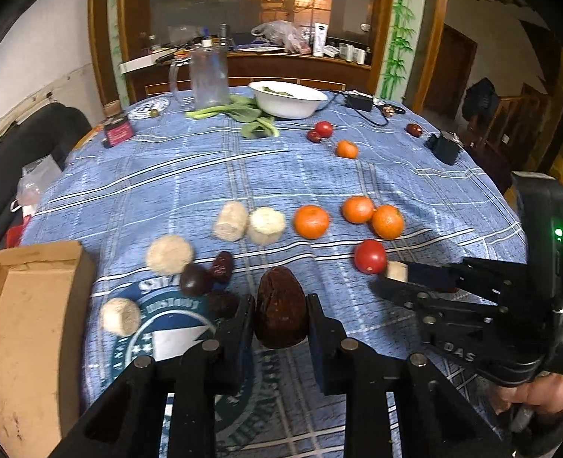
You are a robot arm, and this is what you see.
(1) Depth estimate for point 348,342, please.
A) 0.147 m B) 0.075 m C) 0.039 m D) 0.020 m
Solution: B) 0.075 m
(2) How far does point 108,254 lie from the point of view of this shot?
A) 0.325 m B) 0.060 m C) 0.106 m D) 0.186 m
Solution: D) 0.186 m
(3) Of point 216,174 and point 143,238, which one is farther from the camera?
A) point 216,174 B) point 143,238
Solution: A) point 216,174
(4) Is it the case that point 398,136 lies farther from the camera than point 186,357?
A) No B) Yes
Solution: B) Yes
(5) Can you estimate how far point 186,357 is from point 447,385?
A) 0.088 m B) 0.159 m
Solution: A) 0.088 m
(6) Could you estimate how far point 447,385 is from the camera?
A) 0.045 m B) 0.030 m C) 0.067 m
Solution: A) 0.045 m
